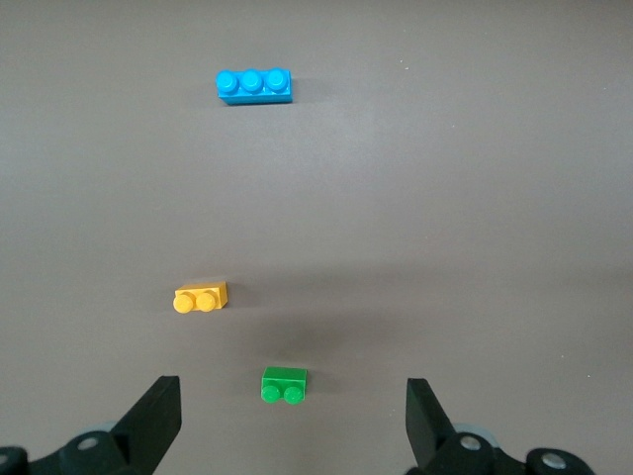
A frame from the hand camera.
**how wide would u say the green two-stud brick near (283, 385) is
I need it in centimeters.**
about 6 cm

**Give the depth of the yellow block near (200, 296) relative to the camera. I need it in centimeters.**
about 51 cm

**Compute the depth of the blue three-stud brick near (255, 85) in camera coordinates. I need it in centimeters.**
about 49 cm

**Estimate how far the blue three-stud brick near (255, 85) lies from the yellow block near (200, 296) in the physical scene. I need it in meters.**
about 0.29 m

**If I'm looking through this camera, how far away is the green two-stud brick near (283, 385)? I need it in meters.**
about 0.55 m

